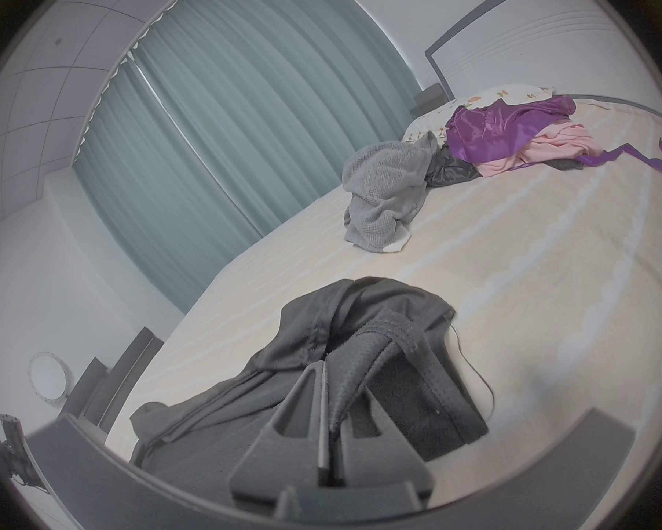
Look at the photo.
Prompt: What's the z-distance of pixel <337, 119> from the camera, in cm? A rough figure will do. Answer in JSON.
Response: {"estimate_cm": 112}

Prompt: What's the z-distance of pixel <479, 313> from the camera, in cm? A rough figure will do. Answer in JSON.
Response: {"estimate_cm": 12}

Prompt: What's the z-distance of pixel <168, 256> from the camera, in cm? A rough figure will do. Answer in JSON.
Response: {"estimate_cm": 159}

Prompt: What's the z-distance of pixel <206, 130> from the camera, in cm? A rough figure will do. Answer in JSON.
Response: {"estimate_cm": 108}

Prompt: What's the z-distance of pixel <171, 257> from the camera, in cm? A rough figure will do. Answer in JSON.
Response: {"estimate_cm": 160}

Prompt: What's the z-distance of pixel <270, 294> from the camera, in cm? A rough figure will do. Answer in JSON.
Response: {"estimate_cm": 37}

